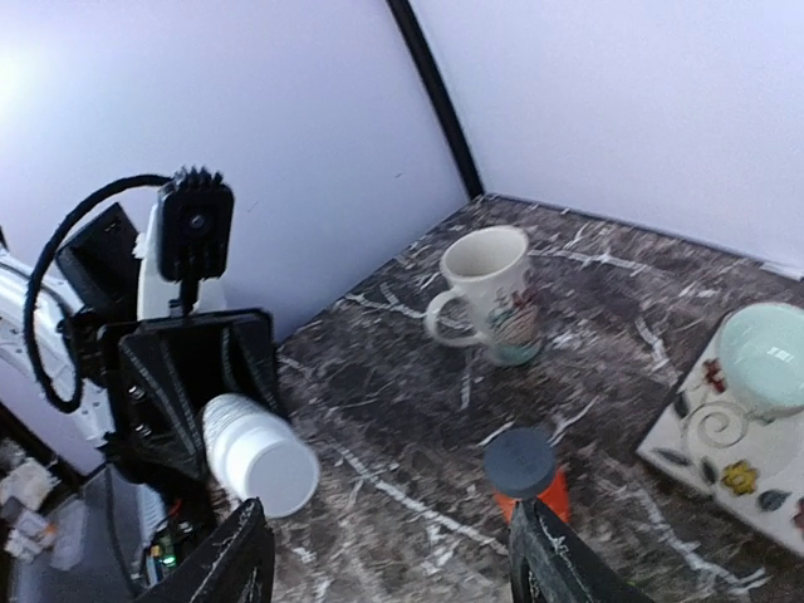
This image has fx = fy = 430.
Question: Relative to the pale mug, is a leftward gripper move in the camera view a move toward or away from it?
Answer: Away from.

Question: To get the light green bowl at (760,344) out of the picture by the longest sideways route, do I slide it left or right?
Answer: Left.

Question: A shout from the camera bounces off each object. Which of the pale mug or the cap at (518,459) sends its echo back quicker?
Answer: The cap.

Question: If you slide a card upward over the picture from the bottom, which of the pale mug or the cap at (518,459) disappears later?
Answer: The pale mug.

Question: Coming at the cap at (518,459) from the side opposite the gripper: is that from the left or right in the image?
Answer: Right.

Question: Which would a lidar pulse from the camera bounce back from sooner: the cap at (518,459) or the pale mug?
Answer: The cap.

